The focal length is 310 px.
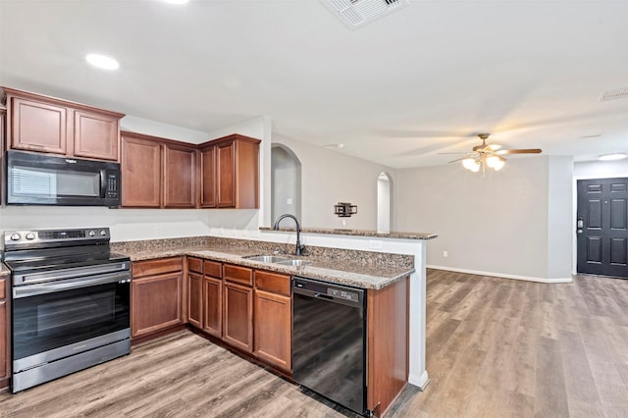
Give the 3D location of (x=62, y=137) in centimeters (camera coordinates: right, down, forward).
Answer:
(-226, -64, 274)

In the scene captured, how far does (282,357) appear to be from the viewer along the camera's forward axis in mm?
2457

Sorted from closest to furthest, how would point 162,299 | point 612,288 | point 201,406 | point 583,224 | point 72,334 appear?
point 201,406 < point 72,334 < point 162,299 < point 612,288 < point 583,224

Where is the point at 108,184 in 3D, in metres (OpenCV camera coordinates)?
(-2.03, -0.24, 3.02)

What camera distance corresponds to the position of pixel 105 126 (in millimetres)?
3008

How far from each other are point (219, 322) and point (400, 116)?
3.02m

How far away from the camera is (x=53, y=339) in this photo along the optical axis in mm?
2438

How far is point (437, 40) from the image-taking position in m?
2.00

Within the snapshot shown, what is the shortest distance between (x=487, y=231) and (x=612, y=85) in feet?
13.9

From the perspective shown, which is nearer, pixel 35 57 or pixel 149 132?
pixel 35 57

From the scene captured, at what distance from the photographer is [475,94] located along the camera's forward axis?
290 cm

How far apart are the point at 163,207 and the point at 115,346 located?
151 cm

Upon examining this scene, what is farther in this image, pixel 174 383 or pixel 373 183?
pixel 373 183

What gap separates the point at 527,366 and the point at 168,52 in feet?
12.8

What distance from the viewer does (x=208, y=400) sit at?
2211 mm

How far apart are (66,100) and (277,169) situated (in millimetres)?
3097

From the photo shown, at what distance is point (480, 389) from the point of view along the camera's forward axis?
238 cm

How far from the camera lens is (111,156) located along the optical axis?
304 centimetres

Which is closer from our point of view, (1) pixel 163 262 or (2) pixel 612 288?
(1) pixel 163 262

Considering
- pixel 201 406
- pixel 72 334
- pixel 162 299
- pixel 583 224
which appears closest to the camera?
pixel 201 406

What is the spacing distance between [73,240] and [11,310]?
0.91 meters

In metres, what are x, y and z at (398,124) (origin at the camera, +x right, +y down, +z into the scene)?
(1.09, -1.09, 3.93)

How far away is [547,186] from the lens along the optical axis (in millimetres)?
5859
